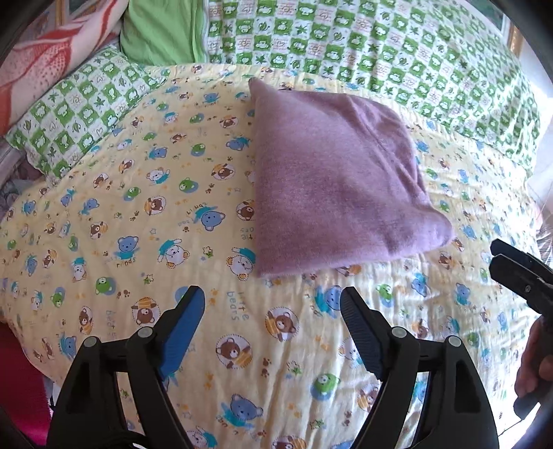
How far back is pixel (405, 270) relative to pixel (294, 254), as seen by the camera in inches?
About 1.4 inches.
What distance is there between pixel (294, 254) and pixel (208, 95) in inches?
Estimated: 13.8 inches.
How far apart, point to point, are pixel (405, 270) and pixel (401, 194) in inches?
It comes to 3.7 inches.
Does the camera see pixel (413, 127) from a shorter distance than pixel (401, 194)?
no
Is pixel (397, 247) or pixel (208, 95) the nearer one?
Pixel (397, 247) is nearer.
Depth reading at pixel (246, 125) in inches?
About 12.6 inches.
how far away is pixel (246, 125) from pixel (413, 127)
Give it in inches.
It comes to 14.7 inches.
